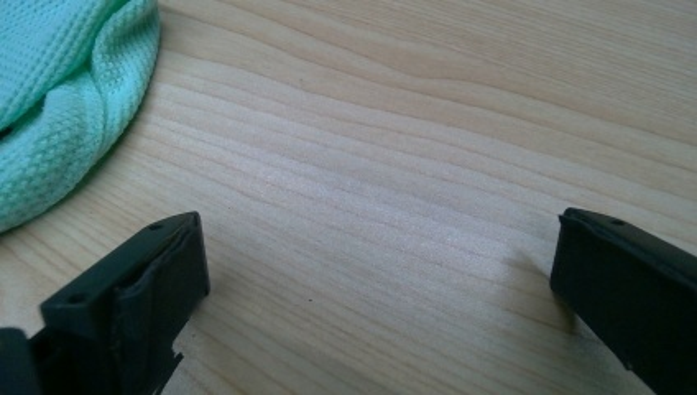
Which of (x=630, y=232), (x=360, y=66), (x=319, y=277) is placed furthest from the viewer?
(x=360, y=66)

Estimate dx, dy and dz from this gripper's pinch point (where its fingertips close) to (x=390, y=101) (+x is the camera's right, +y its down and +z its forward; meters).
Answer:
(0.006, -0.040, 0.011)

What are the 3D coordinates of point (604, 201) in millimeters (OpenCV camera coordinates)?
(76, 1, 105)

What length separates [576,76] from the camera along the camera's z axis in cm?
12.7

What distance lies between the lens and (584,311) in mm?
75

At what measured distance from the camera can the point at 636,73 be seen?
0.127m

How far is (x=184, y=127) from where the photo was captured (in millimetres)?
119

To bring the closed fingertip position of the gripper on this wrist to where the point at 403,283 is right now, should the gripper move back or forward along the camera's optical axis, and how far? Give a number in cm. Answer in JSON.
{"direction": "back", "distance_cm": 1.8}

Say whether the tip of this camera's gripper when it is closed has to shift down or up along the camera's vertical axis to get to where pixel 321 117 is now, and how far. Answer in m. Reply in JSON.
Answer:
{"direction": "up", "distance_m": 0.033}

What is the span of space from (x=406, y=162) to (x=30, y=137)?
111 millimetres

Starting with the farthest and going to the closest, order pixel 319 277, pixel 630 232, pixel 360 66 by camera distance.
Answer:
1. pixel 360 66
2. pixel 319 277
3. pixel 630 232

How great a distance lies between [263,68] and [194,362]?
9.8 cm

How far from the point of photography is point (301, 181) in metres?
0.109

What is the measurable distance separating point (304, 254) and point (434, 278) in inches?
1.41

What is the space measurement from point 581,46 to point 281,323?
0.144 meters

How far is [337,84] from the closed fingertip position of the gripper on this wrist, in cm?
5.0

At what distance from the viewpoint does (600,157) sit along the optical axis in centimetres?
11.2

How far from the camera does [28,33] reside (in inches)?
4.63

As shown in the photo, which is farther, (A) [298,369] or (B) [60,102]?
(B) [60,102]

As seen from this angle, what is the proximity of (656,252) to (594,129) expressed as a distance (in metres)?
0.069

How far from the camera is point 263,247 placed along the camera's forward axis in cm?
10.0

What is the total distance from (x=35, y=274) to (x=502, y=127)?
0.145 metres

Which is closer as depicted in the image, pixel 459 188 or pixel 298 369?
pixel 298 369

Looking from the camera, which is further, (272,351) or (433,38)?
(433,38)

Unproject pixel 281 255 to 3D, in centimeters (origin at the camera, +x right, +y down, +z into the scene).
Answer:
(-1.8, 1.6, 9.9)

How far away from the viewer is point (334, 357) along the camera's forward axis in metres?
0.087

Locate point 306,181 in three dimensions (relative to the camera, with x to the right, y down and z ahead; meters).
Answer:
(-0.013, -0.005, 0.109)
